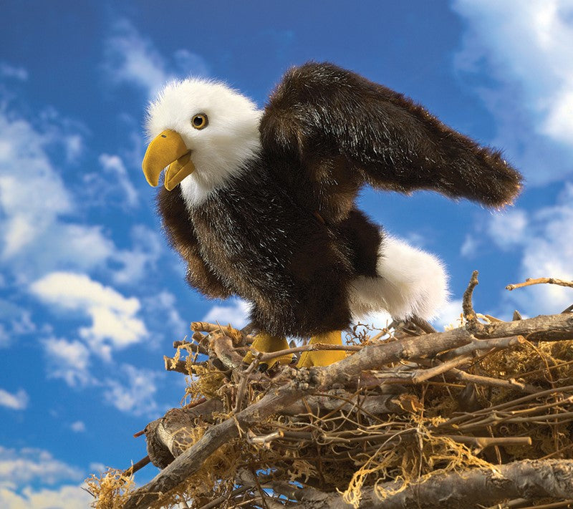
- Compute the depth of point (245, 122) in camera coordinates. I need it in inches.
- 47.7 inches
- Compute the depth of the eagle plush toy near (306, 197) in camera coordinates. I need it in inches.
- 46.2 inches
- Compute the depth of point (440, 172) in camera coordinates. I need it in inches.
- 43.3 inches
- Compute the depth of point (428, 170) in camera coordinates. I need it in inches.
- 43.4 inches
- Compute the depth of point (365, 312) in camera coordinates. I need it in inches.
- 50.4 inches
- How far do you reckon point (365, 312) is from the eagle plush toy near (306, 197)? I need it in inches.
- 7.4 inches
